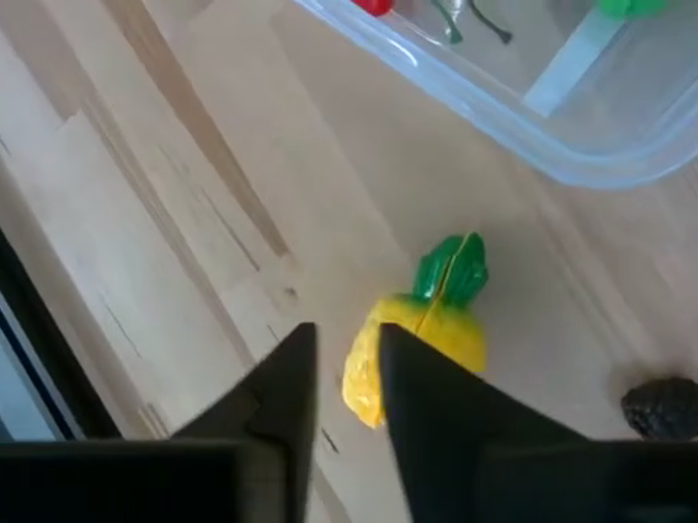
The range from the camera to the spot at [455, 93] is 188 millimeters.
The range from the camera to the spot at [45, 252] is 243 millimeters.
The range from the camera to the spot at [298, 315] is 217 millimeters.
The range from the camera to the spot at [153, 432] is 245 millimeters.
The range from the camera to the spot at [636, 185] is 181 millimeters.
